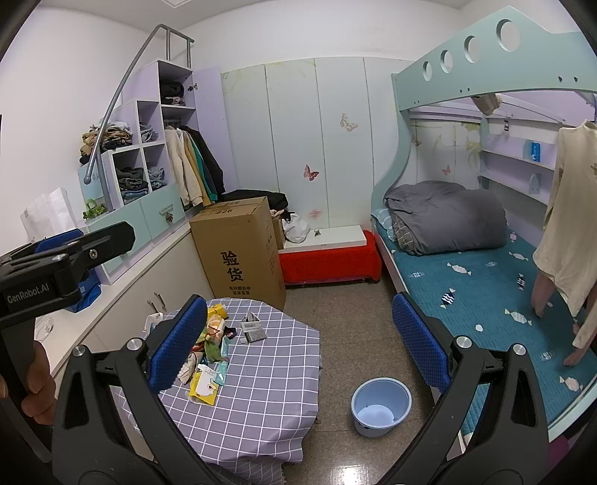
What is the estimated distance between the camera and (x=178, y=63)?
56.52 inches

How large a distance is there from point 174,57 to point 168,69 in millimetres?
469

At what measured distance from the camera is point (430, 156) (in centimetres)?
167.2

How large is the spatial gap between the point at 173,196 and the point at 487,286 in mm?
1915

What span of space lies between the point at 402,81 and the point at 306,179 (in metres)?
1.113

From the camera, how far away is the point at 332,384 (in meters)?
1.029

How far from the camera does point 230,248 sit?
133.7 cm

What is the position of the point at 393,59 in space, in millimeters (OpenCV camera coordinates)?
(758, -1393, 1390)

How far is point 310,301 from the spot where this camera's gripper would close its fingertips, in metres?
1.679

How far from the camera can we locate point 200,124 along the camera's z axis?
1625mm

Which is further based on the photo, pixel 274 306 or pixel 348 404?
pixel 274 306

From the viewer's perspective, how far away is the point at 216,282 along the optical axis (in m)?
1.460

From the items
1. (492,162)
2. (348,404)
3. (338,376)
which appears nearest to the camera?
(348,404)

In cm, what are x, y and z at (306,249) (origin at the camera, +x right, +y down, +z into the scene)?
(4.8, 14.8, 174.7)

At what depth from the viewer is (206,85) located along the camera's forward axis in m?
1.512

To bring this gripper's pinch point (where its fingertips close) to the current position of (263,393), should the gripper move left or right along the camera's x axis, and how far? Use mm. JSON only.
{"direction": "left", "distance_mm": 84}

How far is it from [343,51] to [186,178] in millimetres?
1552

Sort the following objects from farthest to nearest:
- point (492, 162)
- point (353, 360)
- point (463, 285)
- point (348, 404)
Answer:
1. point (492, 162)
2. point (353, 360)
3. point (463, 285)
4. point (348, 404)

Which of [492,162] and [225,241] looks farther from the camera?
[492,162]

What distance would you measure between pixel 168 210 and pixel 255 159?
863 millimetres

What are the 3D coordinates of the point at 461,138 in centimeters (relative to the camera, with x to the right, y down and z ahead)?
(142.9, -80.8, 156.0)

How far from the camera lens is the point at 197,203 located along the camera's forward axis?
1440 mm

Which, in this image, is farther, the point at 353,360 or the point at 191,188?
the point at 191,188

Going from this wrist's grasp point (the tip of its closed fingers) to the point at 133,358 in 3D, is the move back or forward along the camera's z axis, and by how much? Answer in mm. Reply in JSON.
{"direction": "back", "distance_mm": 74}

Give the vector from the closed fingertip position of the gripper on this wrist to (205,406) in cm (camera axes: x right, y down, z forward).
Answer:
(-21.7, 36.3, 24.1)

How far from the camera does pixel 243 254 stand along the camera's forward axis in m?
1.352

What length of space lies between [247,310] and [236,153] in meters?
1.487
